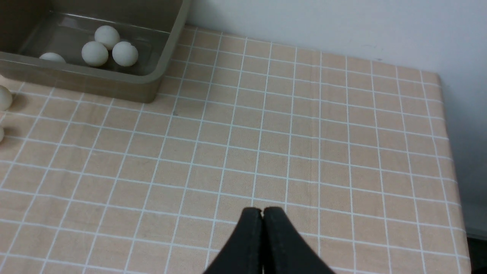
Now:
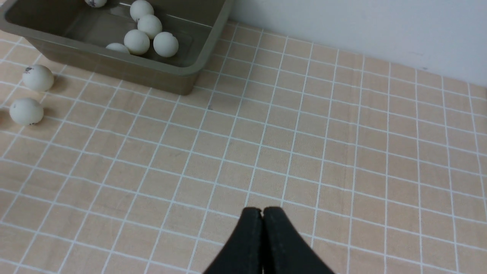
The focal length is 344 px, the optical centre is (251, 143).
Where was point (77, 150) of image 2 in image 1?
[43, 167]
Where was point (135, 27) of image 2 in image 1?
[92, 39]
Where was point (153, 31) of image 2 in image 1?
[111, 42]
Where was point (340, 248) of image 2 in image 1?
[311, 239]
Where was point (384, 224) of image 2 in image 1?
[350, 212]
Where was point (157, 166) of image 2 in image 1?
[125, 177]
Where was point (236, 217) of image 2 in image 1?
[210, 219]
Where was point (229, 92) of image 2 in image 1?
[193, 97]
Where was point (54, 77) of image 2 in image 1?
[12, 95]
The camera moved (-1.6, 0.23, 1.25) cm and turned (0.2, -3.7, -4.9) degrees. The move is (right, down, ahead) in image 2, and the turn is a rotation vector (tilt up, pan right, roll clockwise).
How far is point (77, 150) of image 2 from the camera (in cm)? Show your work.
In image 1: (43, 167)
Lens distortion: small
With the camera's turn undone = (43, 167) rotated by (-0.2, 3.7, 4.9) degrees = (71, 151)
Parallax in x = 71 - 77 = -6 px, too small to triangulate
Estimated depth ≈ 48.3 cm
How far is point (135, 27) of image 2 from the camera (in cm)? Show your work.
In image 1: (92, 39)
Lens distortion: small
With the camera's turn undone = (92, 39) rotated by (-0.2, 3.7, 4.9) degrees = (127, 31)
Parallax in x = 127 - 135 = -8 px, too small to triangulate
Estimated depth ≈ 61.2 cm
